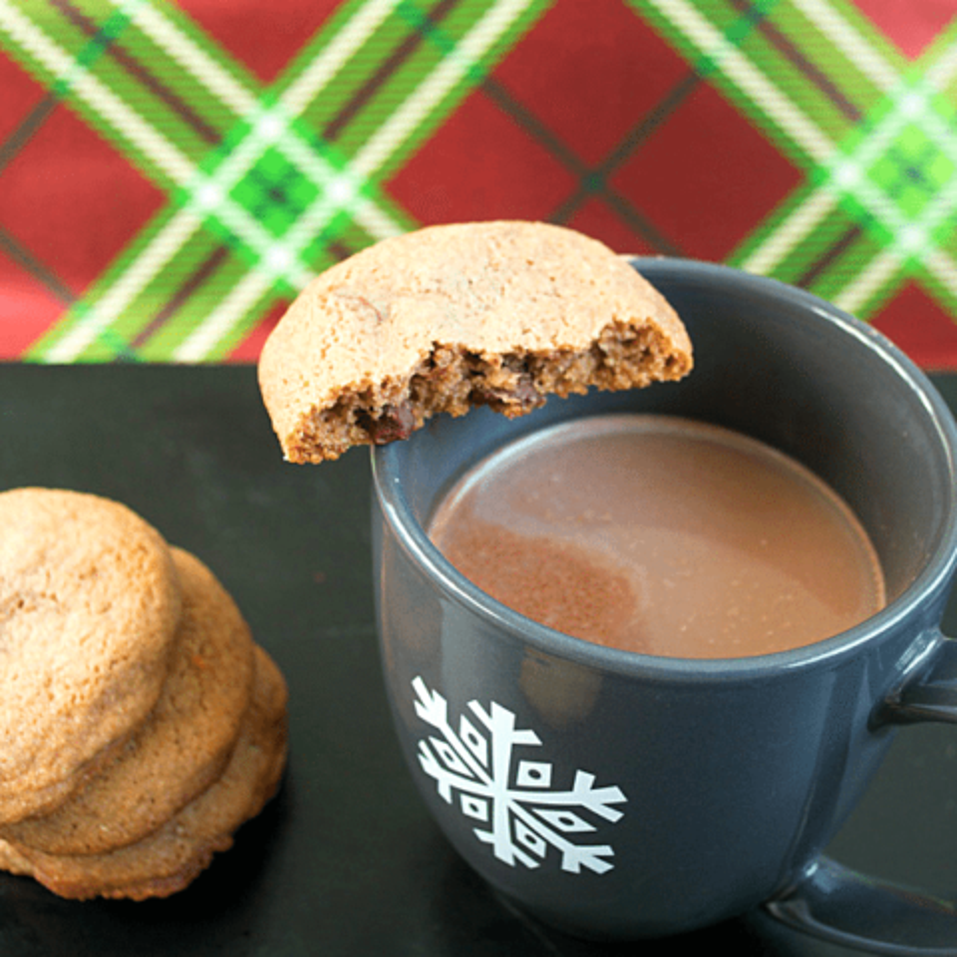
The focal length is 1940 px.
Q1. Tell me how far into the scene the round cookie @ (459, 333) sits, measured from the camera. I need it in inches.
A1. 11.7 in.

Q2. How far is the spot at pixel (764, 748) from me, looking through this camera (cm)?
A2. 28.4 cm.

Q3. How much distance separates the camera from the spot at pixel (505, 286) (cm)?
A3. 30.7 cm.

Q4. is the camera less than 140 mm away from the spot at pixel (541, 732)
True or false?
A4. False.

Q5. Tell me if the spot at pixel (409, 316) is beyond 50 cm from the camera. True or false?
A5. False.

